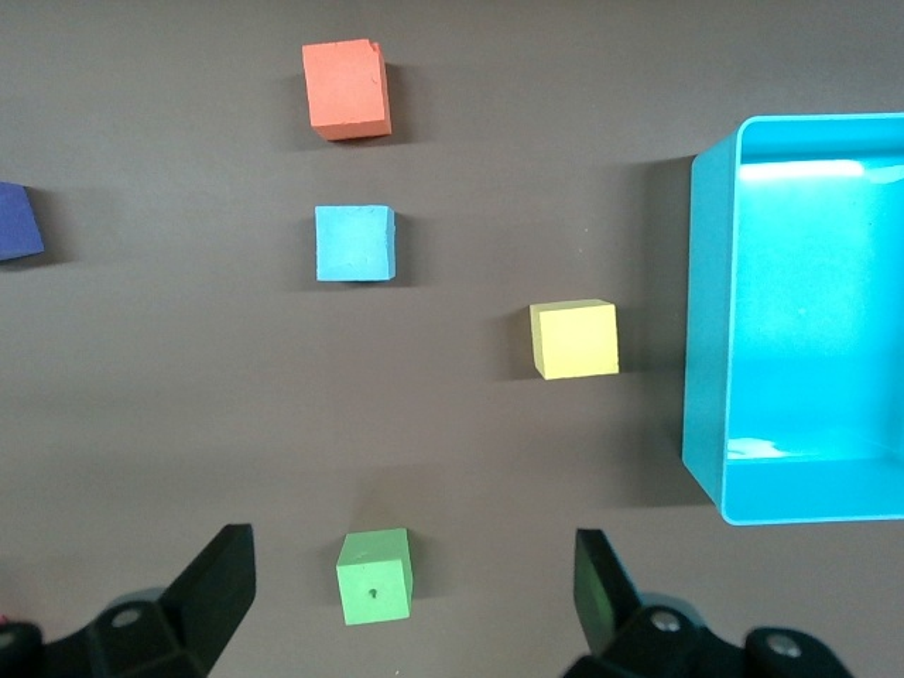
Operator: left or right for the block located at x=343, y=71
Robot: left
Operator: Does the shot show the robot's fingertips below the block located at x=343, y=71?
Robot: yes
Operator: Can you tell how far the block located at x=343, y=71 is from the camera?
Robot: about 431 mm
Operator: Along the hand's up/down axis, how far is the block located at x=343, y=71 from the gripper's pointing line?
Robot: up: 241 mm
